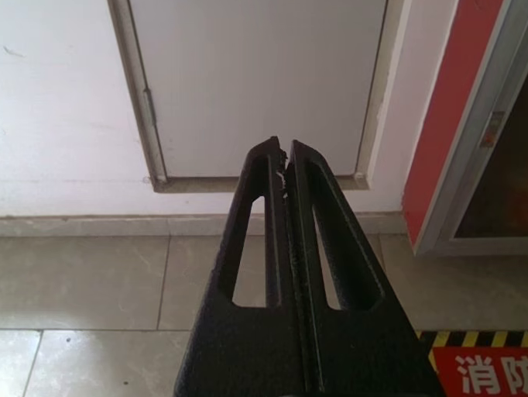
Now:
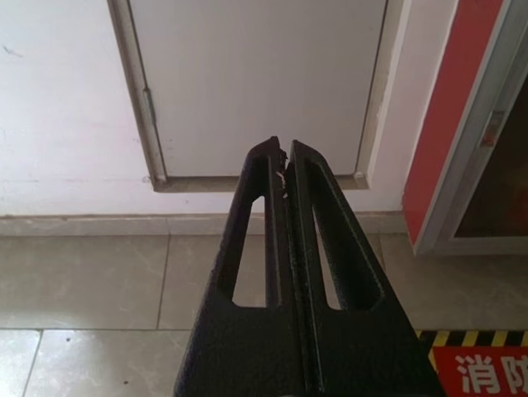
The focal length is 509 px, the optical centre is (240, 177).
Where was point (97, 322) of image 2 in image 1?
[97, 323]
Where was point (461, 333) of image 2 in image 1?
[462, 333]
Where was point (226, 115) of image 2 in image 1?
[226, 115]
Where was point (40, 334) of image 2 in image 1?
[40, 335]
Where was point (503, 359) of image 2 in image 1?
[503, 359]
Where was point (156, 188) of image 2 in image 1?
[156, 189]
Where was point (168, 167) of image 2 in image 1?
[168, 168]
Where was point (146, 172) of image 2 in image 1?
[146, 172]
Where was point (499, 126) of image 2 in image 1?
[499, 126]
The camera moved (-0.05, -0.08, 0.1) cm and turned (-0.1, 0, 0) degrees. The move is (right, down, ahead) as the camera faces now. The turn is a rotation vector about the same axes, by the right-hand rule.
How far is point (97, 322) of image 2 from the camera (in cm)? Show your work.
Same point in image 1: (97, 323)
Lens distortion: small
With the camera's turn undone = (97, 323) rotated by (0.1, 0, 0) degrees = (97, 322)
Shift in x = 97 - 97 = 0 px, too small to triangulate
Depth ≈ 129.4 cm
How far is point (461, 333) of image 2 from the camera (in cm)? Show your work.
Same point in image 1: (462, 333)
Lens distortion: small
With the camera's turn undone = (462, 333) rotated by (0.1, 0, 0) degrees = (462, 332)
Shift in x = 462 - 461 = 1 px, too small to triangulate
Depth ≈ 123.8 cm
